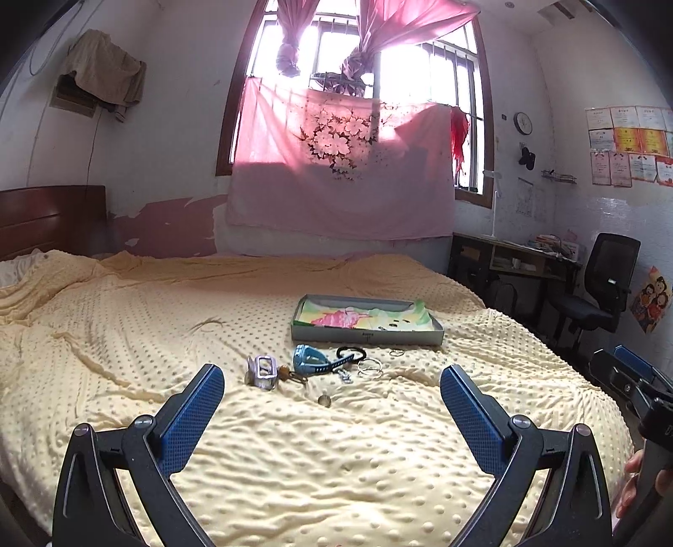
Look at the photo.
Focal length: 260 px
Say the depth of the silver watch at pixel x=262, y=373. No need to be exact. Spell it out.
forty-one centimetres
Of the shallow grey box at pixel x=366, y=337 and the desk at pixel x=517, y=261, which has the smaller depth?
the shallow grey box
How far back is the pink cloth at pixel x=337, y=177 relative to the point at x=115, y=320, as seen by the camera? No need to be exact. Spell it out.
eighty-seven centimetres
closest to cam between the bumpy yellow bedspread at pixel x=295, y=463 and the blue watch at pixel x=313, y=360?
the bumpy yellow bedspread
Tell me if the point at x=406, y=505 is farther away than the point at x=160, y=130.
no
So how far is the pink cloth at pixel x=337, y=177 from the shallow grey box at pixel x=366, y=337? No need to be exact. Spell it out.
one hundred ten centimetres
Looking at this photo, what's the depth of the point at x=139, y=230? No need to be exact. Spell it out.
one hundred thirty centimetres
